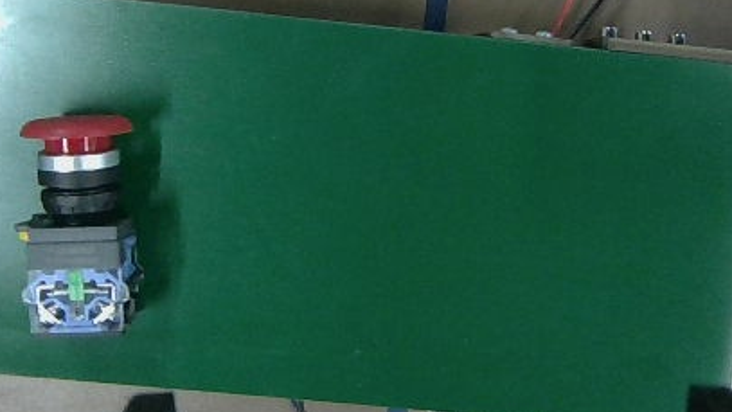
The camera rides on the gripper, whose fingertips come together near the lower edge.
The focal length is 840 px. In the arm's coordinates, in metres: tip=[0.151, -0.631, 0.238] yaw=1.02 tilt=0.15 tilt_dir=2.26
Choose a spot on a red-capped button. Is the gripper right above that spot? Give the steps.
Red-capped button: at (76, 134)
Spot straight below the gripper: (376, 267)
Error right in the picture ≈ -0.112 m
Error up in the picture ≈ 0.056 m
Picture right, in the arm's axes = (cos(yaw), sin(yaw)) = (cos(1.02), sin(1.02)) = (0.523, 0.852)
Picture up, in the arm's axes = (-sin(yaw), cos(yaw)) = (-0.852, 0.523)
Move = error right * picture right + error up * picture up = -0.112 * (0.523, 0.852) + 0.056 * (-0.852, 0.523) = (-0.106, -0.066) m
Target = tip + move = (0.151, -0.631) + (-0.106, -0.066) = (0.045, -0.697) m
Length of the move = sqrt((-0.106)^2 + (-0.066)^2) = 0.125 m
Lined up (within 0.02 m)? 0.125 >= 0.02, so no
